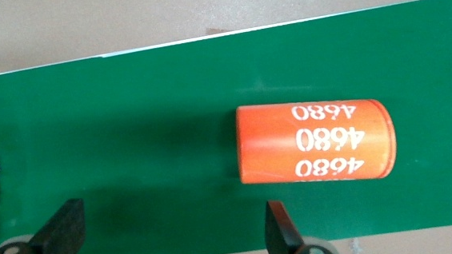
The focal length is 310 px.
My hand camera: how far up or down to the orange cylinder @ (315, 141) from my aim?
3.5 cm up
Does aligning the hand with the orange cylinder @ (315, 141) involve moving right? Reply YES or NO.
YES
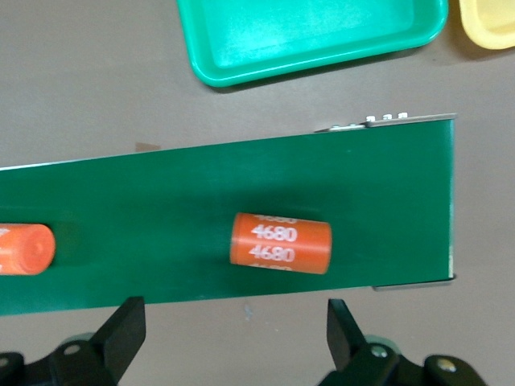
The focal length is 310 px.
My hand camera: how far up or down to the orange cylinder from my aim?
1.0 cm up
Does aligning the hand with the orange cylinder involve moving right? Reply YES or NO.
YES
